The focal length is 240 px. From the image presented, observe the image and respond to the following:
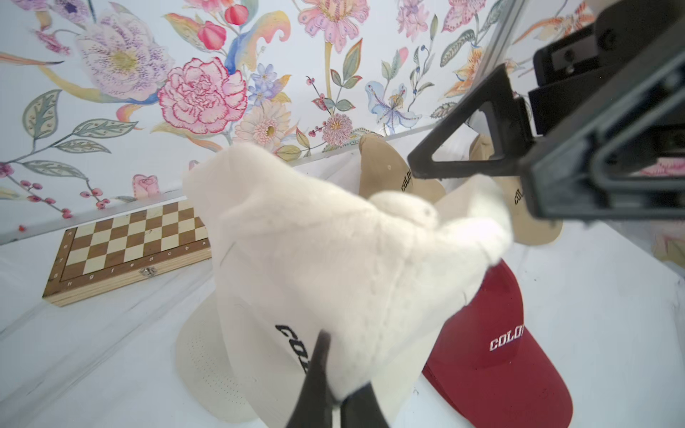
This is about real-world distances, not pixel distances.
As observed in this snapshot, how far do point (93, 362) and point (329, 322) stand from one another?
41.5 centimetres

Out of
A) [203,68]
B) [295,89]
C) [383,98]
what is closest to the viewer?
[203,68]

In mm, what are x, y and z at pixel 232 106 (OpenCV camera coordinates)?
(-213, -190, 478)

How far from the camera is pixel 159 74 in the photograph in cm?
39.7

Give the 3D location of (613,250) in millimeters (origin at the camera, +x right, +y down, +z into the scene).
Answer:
(547, 79, 478)

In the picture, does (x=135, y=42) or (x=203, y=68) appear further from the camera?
(x=203, y=68)

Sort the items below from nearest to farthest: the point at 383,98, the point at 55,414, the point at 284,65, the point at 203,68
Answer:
1. the point at 55,414
2. the point at 203,68
3. the point at 284,65
4. the point at 383,98

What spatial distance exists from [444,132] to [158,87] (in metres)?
0.477

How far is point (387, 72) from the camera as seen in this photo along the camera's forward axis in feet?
1.977

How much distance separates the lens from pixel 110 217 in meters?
0.484

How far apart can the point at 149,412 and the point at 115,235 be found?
0.258 meters

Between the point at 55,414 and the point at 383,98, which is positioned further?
the point at 383,98

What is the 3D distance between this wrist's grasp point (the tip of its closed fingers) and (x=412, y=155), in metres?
0.108

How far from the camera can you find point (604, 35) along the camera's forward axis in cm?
9.1

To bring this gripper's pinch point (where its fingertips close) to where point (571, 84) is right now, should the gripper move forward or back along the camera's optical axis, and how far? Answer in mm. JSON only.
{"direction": "forward", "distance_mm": 20}

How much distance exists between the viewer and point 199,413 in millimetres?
286

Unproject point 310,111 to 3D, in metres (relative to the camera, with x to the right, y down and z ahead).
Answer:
(-0.067, -0.215, 0.565)

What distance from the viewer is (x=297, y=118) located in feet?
1.835

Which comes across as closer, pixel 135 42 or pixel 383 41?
pixel 135 42

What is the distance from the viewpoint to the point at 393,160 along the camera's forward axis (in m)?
0.457

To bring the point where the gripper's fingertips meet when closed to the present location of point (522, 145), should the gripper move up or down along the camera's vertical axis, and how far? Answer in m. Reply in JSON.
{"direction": "up", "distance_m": 0.087}

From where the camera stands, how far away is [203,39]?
394 mm

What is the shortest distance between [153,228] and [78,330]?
0.508ft

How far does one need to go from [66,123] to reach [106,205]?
0.165 m

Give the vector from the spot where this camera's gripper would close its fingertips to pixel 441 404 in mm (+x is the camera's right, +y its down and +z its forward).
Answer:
(130, 183, 210)

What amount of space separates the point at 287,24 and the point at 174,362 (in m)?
0.532

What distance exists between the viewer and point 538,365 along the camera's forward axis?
306 mm
